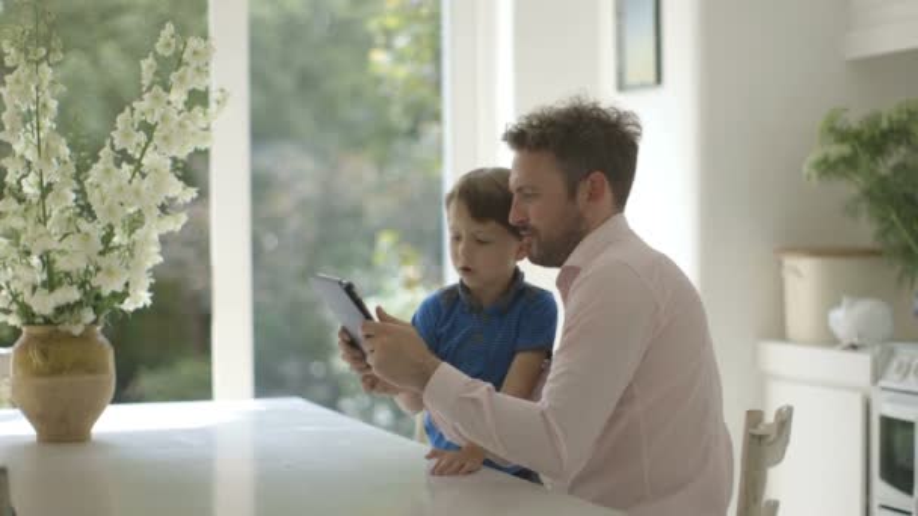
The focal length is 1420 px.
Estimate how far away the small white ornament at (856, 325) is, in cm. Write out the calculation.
Edge pixels: (827, 321), (893, 321)
Physical size ≈ 17.6 cm
Size in the image = 893 - 827 = 66 px
Distance from the camera = focal length · physical size / size in the image = 1420 · 17.6 / 66 = 378.7 cm
